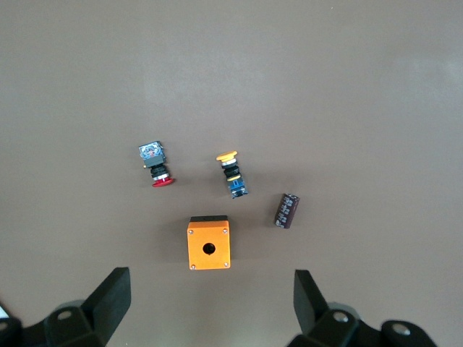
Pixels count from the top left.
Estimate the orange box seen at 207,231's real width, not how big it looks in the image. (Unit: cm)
It's about 7.1 cm across.
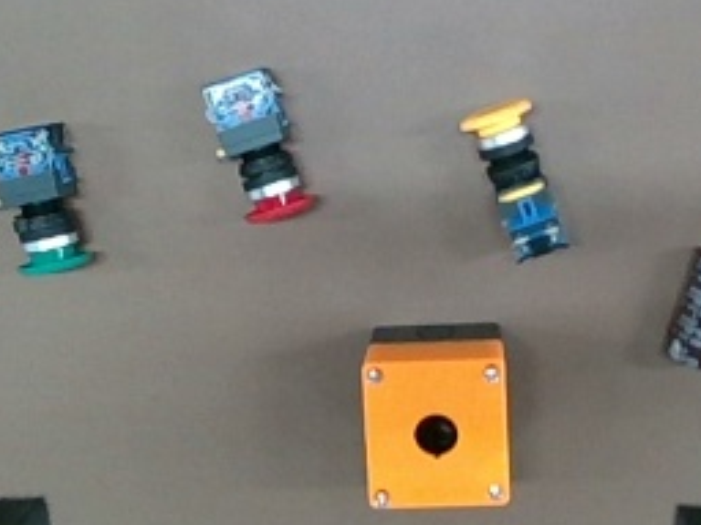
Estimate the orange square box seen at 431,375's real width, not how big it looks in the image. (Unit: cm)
It's about 7.2 cm across.
